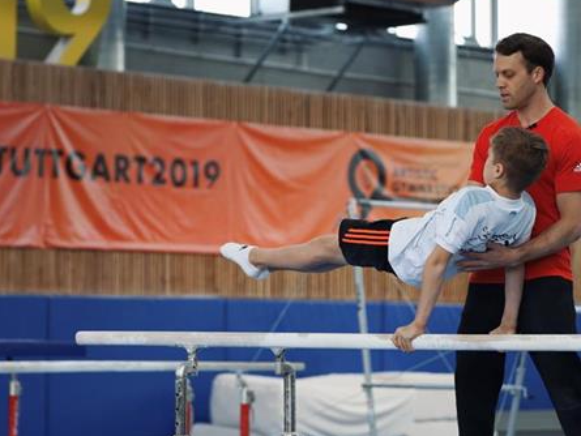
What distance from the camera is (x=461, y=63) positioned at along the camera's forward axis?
60.8 ft

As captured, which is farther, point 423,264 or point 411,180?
point 411,180

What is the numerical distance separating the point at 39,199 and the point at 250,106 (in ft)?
7.71

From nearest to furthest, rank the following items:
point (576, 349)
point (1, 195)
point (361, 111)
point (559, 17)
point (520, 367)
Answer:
point (576, 349) → point (520, 367) → point (1, 195) → point (361, 111) → point (559, 17)

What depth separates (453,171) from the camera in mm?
15683

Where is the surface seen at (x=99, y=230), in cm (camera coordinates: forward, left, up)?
(1324, 155, -10)

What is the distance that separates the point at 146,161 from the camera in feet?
44.3

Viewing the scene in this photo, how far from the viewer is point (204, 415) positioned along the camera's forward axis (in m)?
13.4

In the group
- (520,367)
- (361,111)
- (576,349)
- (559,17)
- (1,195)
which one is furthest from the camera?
(559,17)

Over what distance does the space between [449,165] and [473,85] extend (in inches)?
125

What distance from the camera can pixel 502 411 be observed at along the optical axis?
1481cm

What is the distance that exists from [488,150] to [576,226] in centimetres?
36

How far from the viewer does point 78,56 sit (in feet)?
44.6

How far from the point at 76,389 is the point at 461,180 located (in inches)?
187

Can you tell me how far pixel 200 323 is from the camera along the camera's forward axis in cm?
1355

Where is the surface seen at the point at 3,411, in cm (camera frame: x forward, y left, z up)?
(1227, 216, -146)

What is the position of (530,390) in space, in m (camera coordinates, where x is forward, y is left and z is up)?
(15.86, -2.34, -1.68)

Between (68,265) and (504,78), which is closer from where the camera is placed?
(504,78)

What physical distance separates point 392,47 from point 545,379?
518 inches

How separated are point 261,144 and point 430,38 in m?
3.72

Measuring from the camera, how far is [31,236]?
12800 millimetres

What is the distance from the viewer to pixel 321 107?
49.1 ft

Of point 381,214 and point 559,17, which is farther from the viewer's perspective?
point 559,17
